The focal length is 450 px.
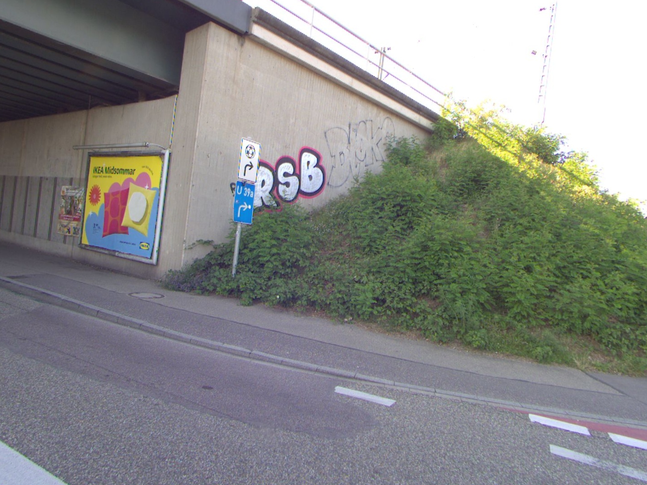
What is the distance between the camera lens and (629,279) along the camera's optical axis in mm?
9461

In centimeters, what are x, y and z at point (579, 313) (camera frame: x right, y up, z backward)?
(448, -120, -800)

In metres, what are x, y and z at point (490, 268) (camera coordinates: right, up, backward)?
(3.05, -0.47, -8.30)

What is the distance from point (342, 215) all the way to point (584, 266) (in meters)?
5.92

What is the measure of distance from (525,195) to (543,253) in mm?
2379

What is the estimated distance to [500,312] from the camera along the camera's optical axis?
28.7ft

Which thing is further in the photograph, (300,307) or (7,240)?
(7,240)

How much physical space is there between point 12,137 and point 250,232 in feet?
38.1

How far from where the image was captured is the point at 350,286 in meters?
8.84

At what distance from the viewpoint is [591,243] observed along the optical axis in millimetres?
9431

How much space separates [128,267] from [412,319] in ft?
24.9

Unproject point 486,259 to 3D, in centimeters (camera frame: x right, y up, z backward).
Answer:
(310, -31, -865)

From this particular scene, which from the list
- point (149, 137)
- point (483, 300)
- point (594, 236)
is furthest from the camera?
point (149, 137)

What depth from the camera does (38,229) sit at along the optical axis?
1477cm

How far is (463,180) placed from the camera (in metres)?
12.8

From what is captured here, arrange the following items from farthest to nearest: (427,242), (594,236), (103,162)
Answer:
(103,162), (594,236), (427,242)

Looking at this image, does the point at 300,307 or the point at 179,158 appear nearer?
the point at 300,307

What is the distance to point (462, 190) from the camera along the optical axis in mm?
12938

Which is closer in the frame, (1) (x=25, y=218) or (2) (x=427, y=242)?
(2) (x=427, y=242)

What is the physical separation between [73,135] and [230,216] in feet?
21.8

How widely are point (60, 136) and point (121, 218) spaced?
16.1 ft

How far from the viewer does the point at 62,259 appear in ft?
43.5

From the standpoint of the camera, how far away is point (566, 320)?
810 cm
